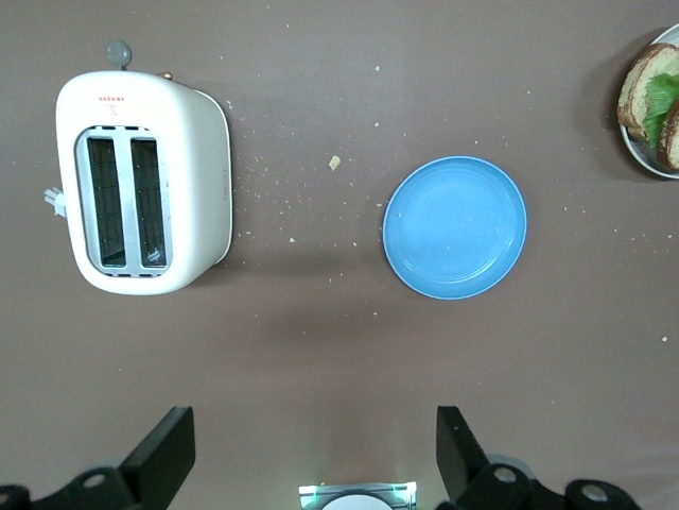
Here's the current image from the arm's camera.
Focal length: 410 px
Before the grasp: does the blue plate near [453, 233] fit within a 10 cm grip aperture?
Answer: No.
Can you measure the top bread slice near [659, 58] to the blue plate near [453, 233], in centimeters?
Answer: Just about 31.6 cm.
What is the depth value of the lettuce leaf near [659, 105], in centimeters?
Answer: Around 50.1 cm.
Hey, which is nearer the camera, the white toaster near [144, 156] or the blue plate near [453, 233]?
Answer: Pretty sure it's the white toaster.
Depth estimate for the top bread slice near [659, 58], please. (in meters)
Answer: 0.492 m from the camera.
